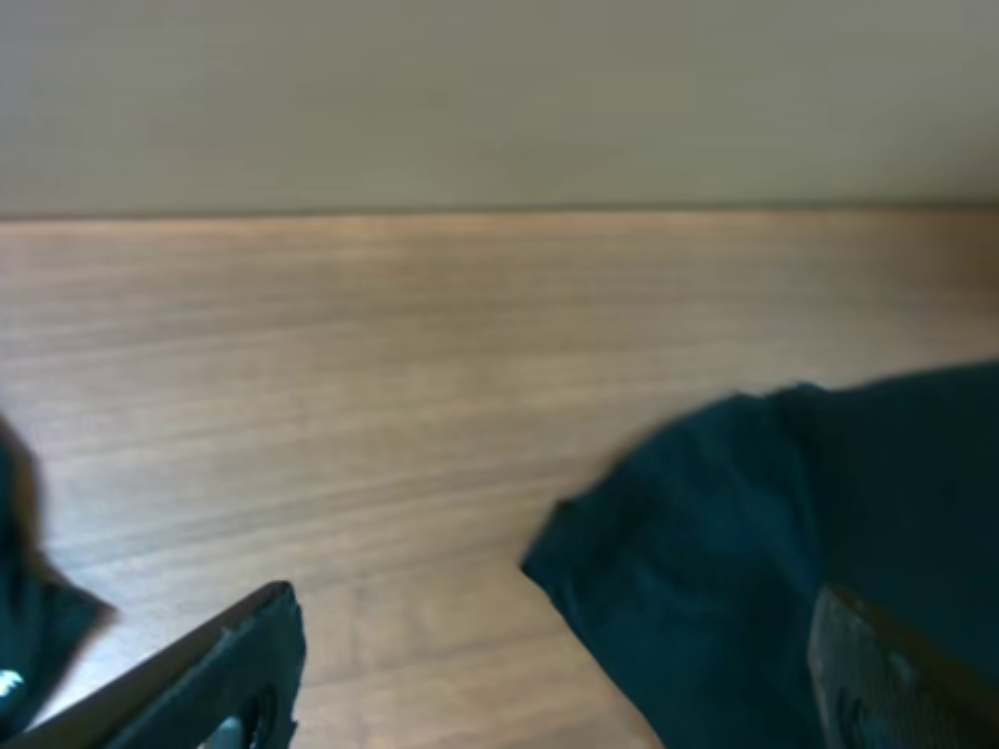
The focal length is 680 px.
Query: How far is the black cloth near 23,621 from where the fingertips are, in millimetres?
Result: 378mm
